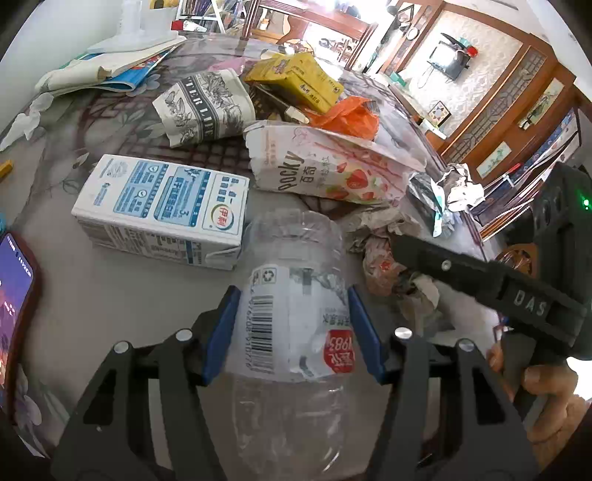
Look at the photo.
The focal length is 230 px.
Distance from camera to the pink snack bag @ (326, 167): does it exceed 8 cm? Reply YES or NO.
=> YES
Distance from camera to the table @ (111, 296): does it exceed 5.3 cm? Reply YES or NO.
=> YES
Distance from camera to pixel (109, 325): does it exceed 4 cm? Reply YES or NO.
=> YES
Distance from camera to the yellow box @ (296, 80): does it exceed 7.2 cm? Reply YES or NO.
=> YES
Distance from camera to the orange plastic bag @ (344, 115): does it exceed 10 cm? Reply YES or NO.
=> YES
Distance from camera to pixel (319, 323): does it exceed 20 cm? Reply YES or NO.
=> NO
